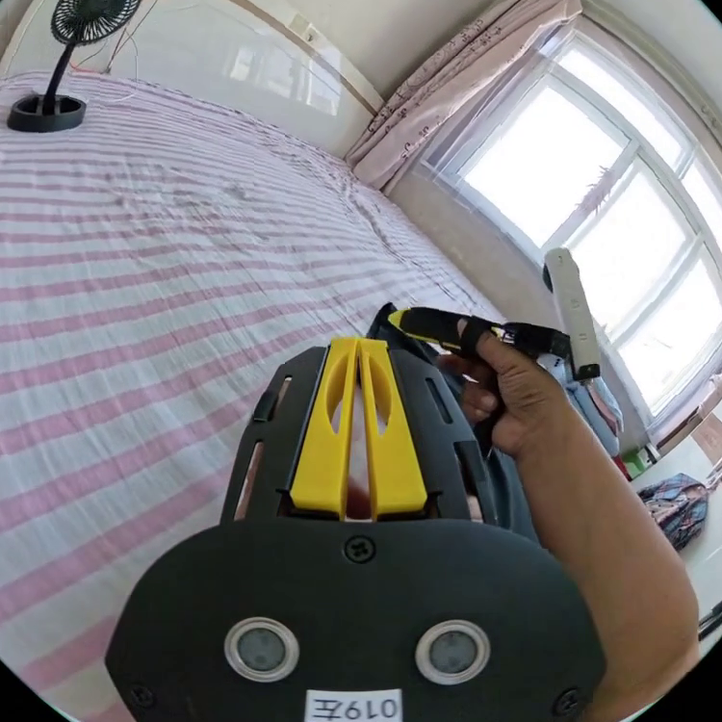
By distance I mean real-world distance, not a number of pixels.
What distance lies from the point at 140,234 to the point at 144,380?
17.4cm

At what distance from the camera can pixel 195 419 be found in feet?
0.52

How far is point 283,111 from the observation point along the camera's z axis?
2.993 feet

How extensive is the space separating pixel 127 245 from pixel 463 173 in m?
2.16

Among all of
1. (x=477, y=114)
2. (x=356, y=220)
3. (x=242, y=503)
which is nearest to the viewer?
(x=242, y=503)

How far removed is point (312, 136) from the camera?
3.775 ft

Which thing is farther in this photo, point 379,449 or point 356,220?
point 356,220

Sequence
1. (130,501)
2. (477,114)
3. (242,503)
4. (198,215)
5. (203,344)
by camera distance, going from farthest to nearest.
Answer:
1. (477,114)
2. (198,215)
3. (203,344)
4. (130,501)
5. (242,503)

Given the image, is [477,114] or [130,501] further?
[477,114]

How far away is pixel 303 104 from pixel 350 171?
545 mm

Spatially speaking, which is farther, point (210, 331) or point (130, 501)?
point (210, 331)

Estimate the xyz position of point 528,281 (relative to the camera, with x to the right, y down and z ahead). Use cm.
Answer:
(108.7, -49.0, 150.9)

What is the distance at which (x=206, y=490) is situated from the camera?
13.7cm

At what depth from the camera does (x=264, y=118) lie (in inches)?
34.65

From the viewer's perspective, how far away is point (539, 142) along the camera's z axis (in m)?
1.32

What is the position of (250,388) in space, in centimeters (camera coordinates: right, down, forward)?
(-8.5, 2.2, 20.1)

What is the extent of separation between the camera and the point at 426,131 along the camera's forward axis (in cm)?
129.1

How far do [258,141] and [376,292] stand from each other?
0.75m

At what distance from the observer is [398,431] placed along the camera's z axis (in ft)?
0.26

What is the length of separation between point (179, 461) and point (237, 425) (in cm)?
4.9

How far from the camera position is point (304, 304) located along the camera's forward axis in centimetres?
31.5

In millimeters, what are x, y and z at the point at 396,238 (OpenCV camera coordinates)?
(134, -457, 947)

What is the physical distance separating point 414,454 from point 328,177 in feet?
3.74
